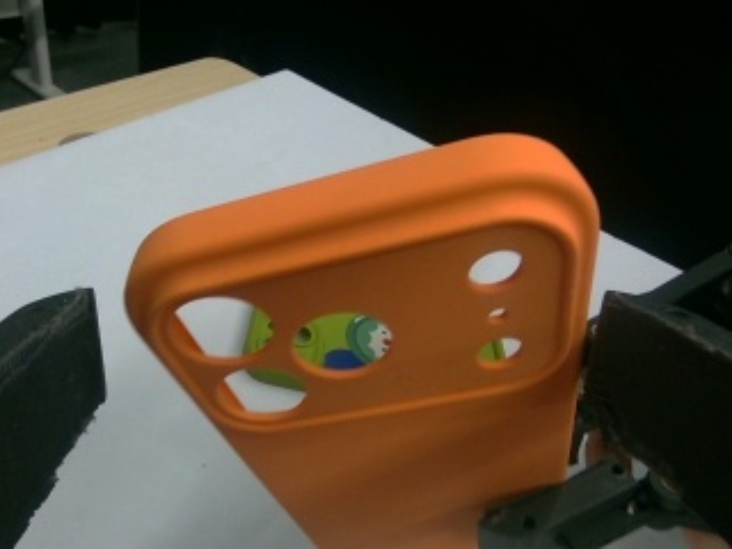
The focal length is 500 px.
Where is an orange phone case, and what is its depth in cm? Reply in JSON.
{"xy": [422, 435], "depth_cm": 10.6}
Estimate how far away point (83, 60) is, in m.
1.87
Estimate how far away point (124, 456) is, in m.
0.21
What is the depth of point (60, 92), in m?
1.65
